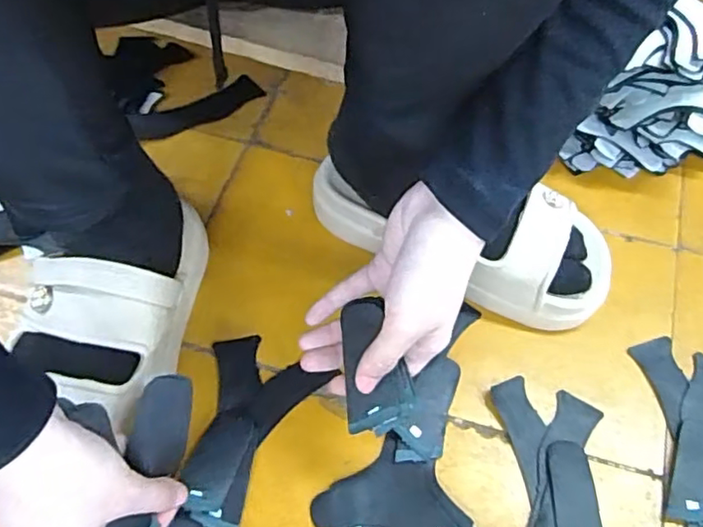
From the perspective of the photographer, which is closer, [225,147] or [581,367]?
[581,367]

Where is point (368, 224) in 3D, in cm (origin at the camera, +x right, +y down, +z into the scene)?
(1.5, -3.1, 49.3)

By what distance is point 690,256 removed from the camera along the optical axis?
0.507 metres

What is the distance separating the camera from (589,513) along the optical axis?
403 mm

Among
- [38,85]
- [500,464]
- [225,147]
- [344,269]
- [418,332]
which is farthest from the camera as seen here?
[225,147]

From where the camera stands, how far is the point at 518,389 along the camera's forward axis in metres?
0.453

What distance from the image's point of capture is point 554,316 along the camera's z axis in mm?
455

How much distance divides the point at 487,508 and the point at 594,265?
0.198m

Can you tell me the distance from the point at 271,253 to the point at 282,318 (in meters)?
0.062

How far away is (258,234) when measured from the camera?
52.9 cm

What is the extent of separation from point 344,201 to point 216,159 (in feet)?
0.479

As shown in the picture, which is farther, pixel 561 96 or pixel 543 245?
pixel 543 245

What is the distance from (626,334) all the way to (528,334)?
0.259 ft

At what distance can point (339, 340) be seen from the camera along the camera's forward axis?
385 millimetres

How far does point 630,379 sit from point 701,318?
84 millimetres

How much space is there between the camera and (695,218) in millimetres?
520

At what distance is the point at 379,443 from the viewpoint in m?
0.433

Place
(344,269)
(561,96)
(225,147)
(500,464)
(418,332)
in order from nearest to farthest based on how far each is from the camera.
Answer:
(561,96)
(418,332)
(500,464)
(344,269)
(225,147)

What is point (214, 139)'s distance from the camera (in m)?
0.578

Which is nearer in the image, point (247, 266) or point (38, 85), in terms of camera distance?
point (38, 85)

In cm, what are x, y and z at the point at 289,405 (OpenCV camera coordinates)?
(-4.5, 10.5, 45.3)

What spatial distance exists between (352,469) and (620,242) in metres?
0.301

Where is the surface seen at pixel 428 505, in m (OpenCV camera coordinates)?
(0.053, 0.165, 0.411)
